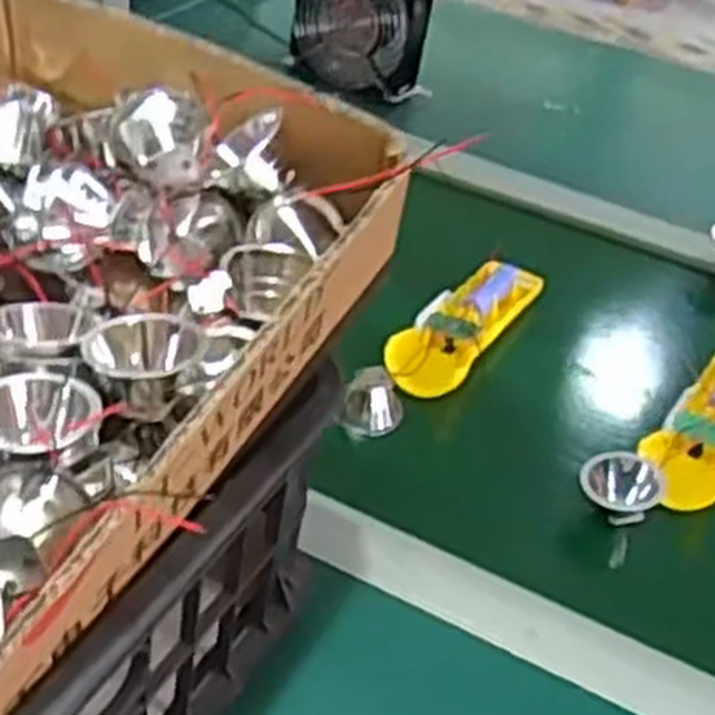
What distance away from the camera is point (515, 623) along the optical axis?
53.3cm

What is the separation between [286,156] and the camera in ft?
1.461

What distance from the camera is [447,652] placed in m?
0.504

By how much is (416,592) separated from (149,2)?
789 millimetres

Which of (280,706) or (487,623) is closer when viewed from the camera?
(280,706)

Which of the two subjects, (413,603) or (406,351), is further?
(406,351)

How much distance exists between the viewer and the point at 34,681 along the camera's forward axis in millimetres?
310

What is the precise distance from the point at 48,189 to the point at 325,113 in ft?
0.370

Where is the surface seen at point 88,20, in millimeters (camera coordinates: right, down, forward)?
(-117, -145, 468)

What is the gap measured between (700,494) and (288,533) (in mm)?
246

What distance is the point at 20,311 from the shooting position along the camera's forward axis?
397mm

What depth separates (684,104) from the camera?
1.121 metres

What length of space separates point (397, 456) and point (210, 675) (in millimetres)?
231

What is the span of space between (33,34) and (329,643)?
1.025ft

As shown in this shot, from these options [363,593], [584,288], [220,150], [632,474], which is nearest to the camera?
[220,150]

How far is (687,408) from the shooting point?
2.174 feet

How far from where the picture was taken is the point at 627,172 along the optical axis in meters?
1.139

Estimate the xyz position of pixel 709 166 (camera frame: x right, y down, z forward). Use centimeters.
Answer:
(33.9, -18.3, 109.3)

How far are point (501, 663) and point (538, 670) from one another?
0.019m

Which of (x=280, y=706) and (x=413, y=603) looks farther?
(x=413, y=603)

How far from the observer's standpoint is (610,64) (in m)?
1.128

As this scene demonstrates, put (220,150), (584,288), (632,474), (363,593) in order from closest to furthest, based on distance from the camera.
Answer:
(220,150), (363,593), (632,474), (584,288)

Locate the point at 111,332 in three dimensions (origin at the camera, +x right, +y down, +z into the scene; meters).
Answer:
(-0.087, -0.009, 0.374)
